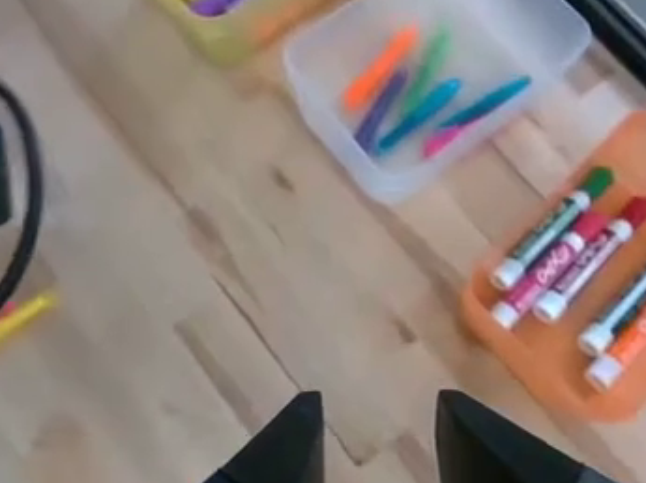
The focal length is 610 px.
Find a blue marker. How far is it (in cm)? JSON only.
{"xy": [439, 98], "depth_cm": 46.7}
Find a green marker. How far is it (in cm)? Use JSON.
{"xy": [435, 53], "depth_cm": 48.0}
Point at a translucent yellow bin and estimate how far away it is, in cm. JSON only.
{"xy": [231, 34], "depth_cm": 44.5}
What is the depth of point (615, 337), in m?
0.41
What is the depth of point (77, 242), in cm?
44.1
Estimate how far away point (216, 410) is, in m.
0.41
